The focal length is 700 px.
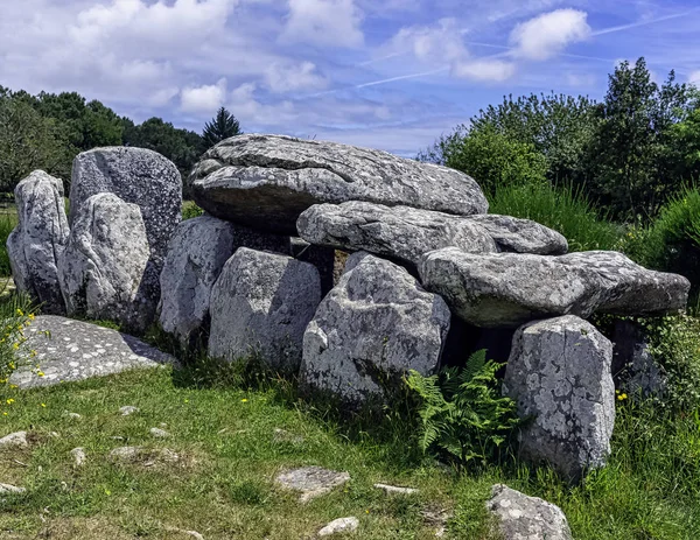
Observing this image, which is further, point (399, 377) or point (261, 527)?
point (399, 377)

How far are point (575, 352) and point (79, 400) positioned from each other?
18.5ft

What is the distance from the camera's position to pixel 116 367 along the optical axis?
962 centimetres

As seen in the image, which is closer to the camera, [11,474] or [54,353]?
[11,474]

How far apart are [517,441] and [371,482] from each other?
150 centimetres

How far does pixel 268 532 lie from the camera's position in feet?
18.3

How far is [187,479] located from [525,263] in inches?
157

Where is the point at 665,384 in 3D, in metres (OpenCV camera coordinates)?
(3.44, 1.25, 7.64)

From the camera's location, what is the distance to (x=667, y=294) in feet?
26.0

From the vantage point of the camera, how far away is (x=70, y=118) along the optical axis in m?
72.3

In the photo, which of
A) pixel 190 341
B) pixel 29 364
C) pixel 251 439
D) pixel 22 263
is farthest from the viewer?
pixel 22 263

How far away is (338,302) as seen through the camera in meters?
7.99

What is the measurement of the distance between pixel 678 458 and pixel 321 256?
5837 millimetres

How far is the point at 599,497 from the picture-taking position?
6141 millimetres

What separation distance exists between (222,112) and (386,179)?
1890 inches

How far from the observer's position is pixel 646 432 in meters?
6.89

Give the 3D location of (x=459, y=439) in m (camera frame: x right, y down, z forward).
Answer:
(1.05, 1.63, 6.75)

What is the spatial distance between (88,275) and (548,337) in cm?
770

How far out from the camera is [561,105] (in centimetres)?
3506

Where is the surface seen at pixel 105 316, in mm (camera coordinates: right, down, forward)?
(-3944, 753, 11320)

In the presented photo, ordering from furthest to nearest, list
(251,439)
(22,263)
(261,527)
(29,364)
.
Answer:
(22,263), (29,364), (251,439), (261,527)

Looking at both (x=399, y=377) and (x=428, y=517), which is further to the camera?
(x=399, y=377)

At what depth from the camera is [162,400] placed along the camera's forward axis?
8.35m
